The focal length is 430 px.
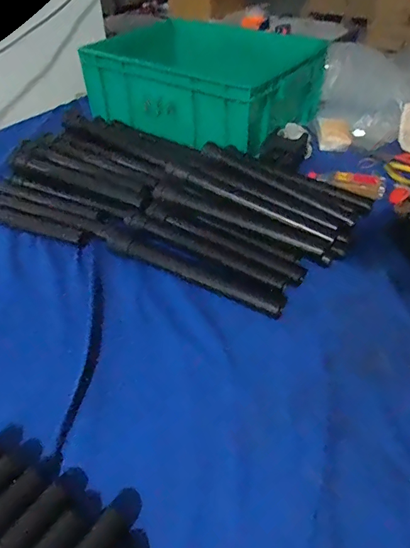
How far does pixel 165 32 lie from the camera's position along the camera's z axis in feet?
3.24

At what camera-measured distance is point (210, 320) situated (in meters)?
0.50

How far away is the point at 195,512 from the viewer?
0.36m

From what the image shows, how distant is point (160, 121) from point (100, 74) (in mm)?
161

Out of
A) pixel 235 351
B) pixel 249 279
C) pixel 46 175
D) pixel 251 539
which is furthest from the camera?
pixel 46 175

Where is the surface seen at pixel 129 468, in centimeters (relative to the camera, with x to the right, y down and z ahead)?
(-6.6, 17.2, 37.9)

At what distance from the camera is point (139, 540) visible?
332mm

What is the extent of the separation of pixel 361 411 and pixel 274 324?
0.416ft

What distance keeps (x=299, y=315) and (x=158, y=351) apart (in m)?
0.17

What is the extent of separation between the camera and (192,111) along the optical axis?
74.8 cm

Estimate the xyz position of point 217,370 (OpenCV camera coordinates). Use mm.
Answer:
(13, 102, 453)

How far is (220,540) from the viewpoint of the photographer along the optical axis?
1.118 ft

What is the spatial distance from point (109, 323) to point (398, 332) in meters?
0.33

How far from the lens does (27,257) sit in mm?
593

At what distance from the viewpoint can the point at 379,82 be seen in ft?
2.84

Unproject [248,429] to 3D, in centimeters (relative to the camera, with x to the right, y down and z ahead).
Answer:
(4.1, 14.9, 40.9)

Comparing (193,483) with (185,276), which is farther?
(185,276)

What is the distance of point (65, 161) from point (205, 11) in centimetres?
124.8

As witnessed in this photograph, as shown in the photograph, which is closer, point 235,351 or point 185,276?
point 235,351

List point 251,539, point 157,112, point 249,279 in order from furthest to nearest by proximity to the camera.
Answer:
point 157,112, point 249,279, point 251,539

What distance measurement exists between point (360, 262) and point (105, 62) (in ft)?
2.02

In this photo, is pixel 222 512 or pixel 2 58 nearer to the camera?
pixel 222 512

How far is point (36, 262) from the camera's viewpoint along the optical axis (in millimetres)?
586
